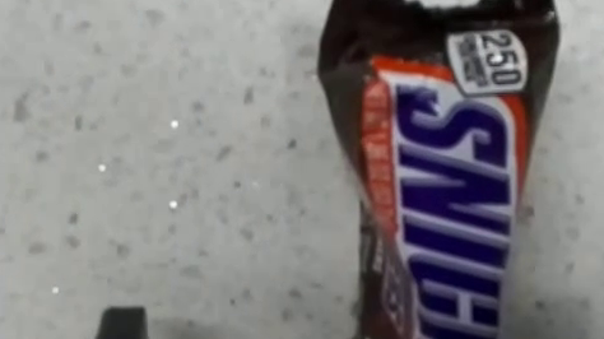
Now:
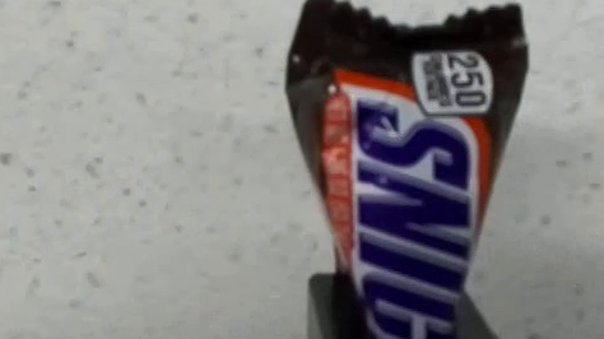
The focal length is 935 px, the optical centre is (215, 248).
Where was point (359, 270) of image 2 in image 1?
moved
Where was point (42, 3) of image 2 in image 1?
out of view
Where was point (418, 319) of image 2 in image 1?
on the gripper
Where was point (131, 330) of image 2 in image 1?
out of view
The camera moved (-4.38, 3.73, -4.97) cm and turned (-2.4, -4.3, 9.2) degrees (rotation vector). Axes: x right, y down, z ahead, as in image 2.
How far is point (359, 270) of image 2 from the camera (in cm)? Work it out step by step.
In image 1: it moved, so can't triangulate
Depth by eye ≈ 14.5 cm
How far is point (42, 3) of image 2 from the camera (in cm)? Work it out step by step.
In image 1: out of view, so can't triangulate
Depth by eye ≈ 21.8 cm
